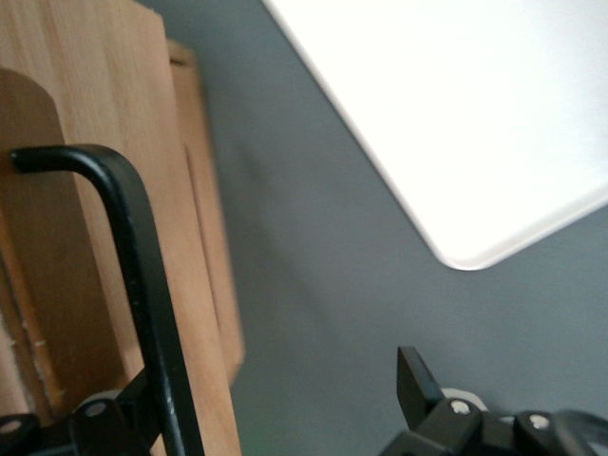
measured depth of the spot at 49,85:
12.8 cm
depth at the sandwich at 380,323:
can't see any sandwich
